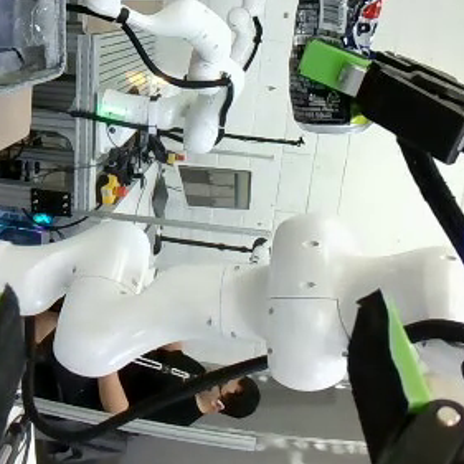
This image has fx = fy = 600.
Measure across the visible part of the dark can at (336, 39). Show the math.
True span ≈ 4.7 cm
Opposite edges: (292, 37), (370, 41)
Span in the image = sqrt((370 - 292)^2 + (41 - 37)^2) = 78 px
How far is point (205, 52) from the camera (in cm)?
174.3
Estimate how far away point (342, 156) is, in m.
3.49
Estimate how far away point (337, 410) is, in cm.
377.3
